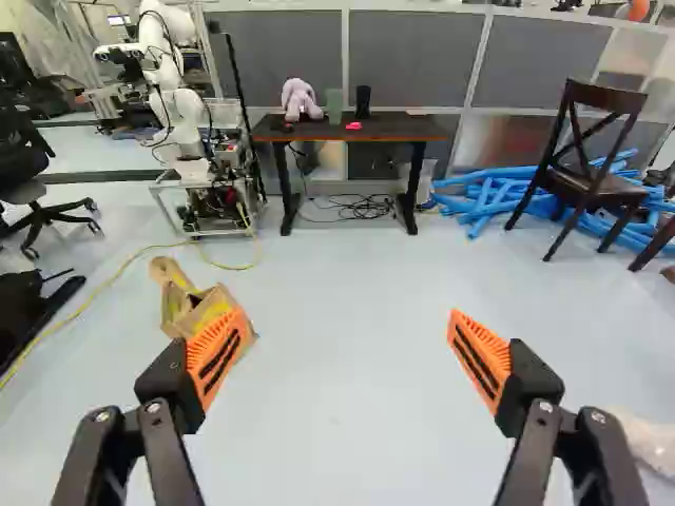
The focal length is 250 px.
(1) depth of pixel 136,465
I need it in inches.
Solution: Roughly 30.6 in from the viewpoint.
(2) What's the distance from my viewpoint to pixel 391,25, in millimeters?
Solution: The depth is 1425 mm.
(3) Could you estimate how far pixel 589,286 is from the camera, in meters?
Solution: It's 1.396 m away.
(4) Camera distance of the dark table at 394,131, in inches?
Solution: It's roughly 53.4 in from the lens.
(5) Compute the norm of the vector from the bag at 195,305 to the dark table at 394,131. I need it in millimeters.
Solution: Somewhere around 1270 mm.
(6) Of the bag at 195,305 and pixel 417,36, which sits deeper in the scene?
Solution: The farther one is pixel 417,36.
